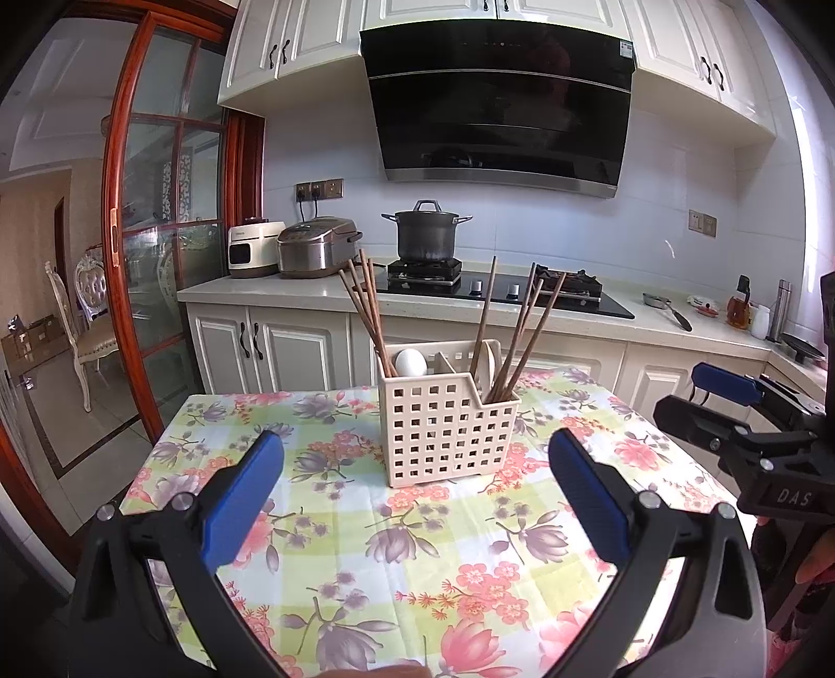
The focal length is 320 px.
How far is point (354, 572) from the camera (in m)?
0.237
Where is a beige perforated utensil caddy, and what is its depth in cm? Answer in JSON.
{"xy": [444, 433], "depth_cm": 32.8}
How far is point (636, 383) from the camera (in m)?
0.717
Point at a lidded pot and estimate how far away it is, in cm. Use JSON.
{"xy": [426, 235], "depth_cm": 94.5}
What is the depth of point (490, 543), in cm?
27.1
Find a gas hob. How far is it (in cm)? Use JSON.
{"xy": [501, 292], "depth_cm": 87.8}
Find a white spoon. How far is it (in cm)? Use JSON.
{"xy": [411, 363], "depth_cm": 35.2}
